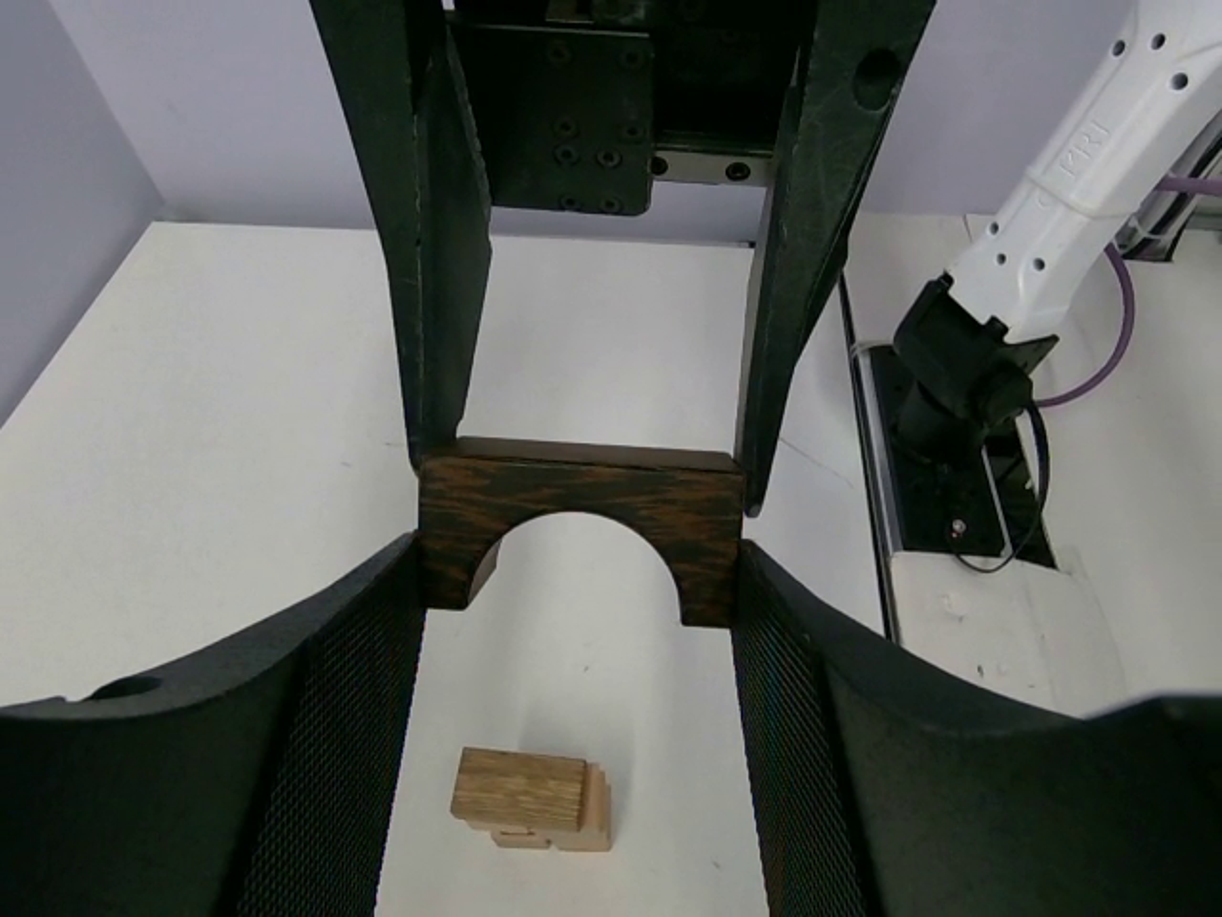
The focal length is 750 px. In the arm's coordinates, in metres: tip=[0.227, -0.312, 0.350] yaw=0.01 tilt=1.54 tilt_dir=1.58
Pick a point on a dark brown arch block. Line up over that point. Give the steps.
Dark brown arch block: pixel (676, 497)
Where the gripper would land: (578, 552)
Error right in the picture: about 0.019 m
Error up in the picture: about 0.002 m
Picture right, in the arm's axes = (cos(yaw), sin(yaw)) = (cos(0.01), sin(0.01)) = (1.000, 0.010)
Picture up, in the arm's axes = (-sin(yaw), cos(yaw)) = (-0.010, 1.000)
Move = error right * picture right + error up * picture up = 0.019 * (1.000, 0.010) + 0.002 * (-0.010, 1.000) = (0.019, 0.002) m
Goal = tip + move = (0.227, -0.312) + (0.019, 0.002) = (0.246, -0.310) m
Length of the move = sqrt(0.019^2 + 0.002^2) = 0.019 m
Lined up already (within 0.02 m)? 0.019 < 0.02, so yes
